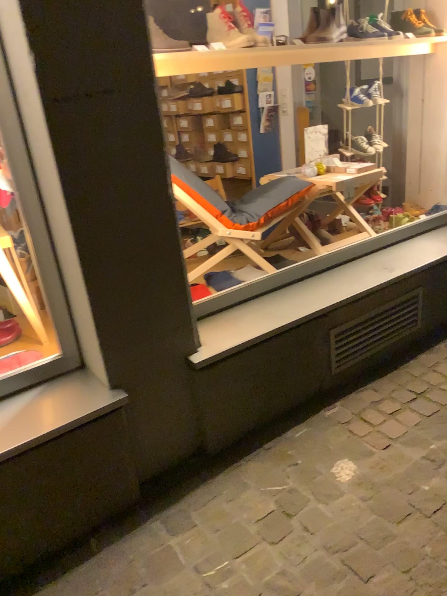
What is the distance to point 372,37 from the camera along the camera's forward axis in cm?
261

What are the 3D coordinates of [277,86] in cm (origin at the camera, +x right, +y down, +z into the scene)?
(42, -158, 379)

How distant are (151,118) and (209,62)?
2.72 feet

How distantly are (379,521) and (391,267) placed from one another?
121 cm

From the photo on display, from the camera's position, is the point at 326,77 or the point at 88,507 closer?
the point at 88,507

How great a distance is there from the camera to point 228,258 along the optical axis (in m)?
2.43

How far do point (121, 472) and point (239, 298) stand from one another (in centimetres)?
84

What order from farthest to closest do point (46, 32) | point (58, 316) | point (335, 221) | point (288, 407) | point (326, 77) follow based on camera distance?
point (326, 77) → point (335, 221) → point (288, 407) → point (58, 316) → point (46, 32)

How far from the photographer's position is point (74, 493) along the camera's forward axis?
159 centimetres

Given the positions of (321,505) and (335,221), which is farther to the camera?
(335,221)

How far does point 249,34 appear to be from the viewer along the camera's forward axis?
2.21 meters

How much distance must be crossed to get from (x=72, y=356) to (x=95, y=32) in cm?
105

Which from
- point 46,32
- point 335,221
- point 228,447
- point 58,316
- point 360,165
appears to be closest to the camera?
point 46,32

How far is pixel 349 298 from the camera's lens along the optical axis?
7.01 feet

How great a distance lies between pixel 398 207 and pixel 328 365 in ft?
5.08

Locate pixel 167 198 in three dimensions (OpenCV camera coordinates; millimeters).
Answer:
(-177, -302, 1592)

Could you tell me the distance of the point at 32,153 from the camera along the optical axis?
1.43 m

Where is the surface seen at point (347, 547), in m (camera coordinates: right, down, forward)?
(0.38, 0.77, 1.49)

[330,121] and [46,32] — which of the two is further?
[330,121]

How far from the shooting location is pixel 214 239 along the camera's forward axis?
234 centimetres

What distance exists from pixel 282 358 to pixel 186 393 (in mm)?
425

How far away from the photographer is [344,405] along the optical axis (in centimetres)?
210

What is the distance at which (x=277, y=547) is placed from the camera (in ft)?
4.97
